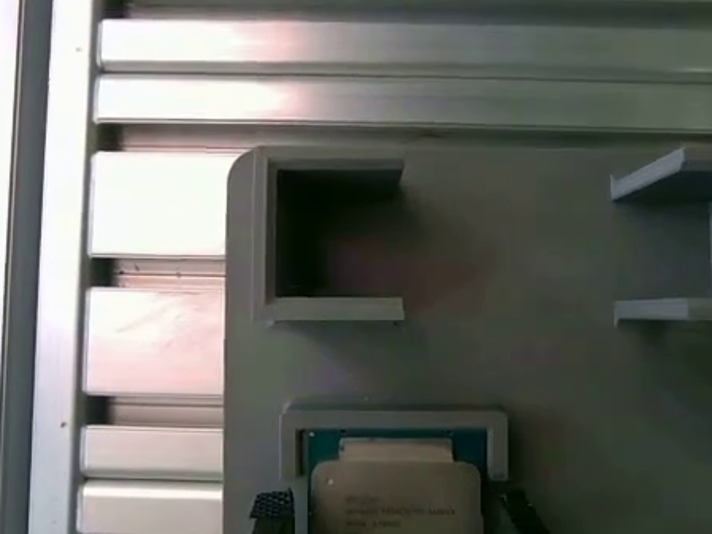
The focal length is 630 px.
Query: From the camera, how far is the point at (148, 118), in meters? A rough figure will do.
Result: Looks like 0.19 m.
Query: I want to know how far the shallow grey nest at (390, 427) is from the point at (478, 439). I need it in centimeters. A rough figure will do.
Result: Around 2 cm, point to point.
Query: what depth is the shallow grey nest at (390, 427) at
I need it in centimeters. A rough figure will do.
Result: Depth: 16 cm.
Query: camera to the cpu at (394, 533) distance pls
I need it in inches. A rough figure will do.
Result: Approximately 6 in.
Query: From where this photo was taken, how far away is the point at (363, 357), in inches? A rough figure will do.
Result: About 7 in from the camera.
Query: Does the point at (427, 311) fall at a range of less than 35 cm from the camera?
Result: yes
